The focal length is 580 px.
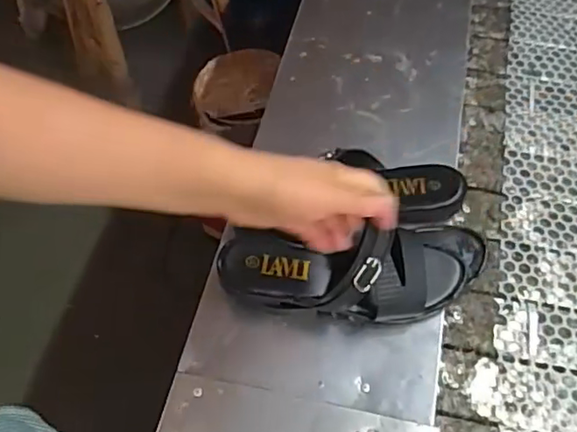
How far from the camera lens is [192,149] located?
0.406m

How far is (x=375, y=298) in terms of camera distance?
1.770 ft

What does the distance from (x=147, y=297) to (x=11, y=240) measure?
335mm

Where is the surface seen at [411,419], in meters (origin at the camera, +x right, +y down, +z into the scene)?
(0.108, 0.180, 0.513)

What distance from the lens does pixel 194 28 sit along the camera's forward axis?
1944 millimetres

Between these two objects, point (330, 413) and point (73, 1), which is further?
point (73, 1)

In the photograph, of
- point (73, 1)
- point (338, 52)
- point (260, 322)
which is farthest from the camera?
point (73, 1)

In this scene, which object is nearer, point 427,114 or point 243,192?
point 243,192

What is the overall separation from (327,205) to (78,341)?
1.152 metres

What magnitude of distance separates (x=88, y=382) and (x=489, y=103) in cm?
108.3

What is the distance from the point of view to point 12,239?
4.254 ft

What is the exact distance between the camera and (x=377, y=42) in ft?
2.565

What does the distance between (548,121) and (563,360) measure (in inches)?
12.43

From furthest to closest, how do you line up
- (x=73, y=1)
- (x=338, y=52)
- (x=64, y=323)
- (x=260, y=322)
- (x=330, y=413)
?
(x=73, y=1), (x=64, y=323), (x=338, y=52), (x=260, y=322), (x=330, y=413)

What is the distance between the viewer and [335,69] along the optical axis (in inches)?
29.91

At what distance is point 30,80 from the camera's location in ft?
1.272

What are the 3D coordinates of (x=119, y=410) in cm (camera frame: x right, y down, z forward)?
(-38.9, 44.8, 133.8)

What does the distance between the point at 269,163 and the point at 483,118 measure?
430mm

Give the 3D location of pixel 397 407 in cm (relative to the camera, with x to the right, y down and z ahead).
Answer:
(9.7, 17.2, 51.9)

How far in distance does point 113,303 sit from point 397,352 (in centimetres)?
102.3

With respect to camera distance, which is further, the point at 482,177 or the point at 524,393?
the point at 482,177

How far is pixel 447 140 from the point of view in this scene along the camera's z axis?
2.252 ft

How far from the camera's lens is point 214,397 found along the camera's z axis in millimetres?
531
